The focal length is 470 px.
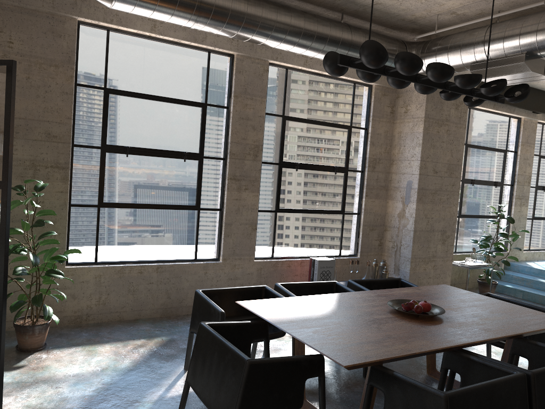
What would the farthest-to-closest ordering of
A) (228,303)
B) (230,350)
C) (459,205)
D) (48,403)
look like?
(459,205) > (228,303) > (48,403) > (230,350)

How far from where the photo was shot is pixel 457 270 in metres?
8.18

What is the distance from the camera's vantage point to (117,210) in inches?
204

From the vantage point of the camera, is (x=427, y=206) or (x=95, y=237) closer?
(x=95, y=237)

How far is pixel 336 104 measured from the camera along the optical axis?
6.60 metres

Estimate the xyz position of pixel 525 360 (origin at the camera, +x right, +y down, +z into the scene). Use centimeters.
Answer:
(267, 164, 497)

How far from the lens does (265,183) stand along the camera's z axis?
6127 mm

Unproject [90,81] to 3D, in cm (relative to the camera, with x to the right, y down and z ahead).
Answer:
(-190, -129, 493)

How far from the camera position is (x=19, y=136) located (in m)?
4.58

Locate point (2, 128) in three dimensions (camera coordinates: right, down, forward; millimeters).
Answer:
(-1650, -467, 2884)

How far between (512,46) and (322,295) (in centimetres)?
341

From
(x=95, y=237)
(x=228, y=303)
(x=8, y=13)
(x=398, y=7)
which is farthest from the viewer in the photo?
(x=398, y=7)

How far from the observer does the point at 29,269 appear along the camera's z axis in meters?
4.73

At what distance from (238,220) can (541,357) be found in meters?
3.58

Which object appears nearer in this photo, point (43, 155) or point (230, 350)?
point (230, 350)

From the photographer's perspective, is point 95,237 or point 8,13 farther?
point 95,237

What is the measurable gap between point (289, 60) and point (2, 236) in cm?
414

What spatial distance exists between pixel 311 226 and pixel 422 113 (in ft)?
7.33

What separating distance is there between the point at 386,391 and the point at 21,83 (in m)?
4.22

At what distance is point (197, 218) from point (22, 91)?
2265 mm

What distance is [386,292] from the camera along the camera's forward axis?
4.30 m

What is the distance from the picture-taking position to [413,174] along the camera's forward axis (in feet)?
22.1

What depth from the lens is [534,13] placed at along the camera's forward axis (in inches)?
193
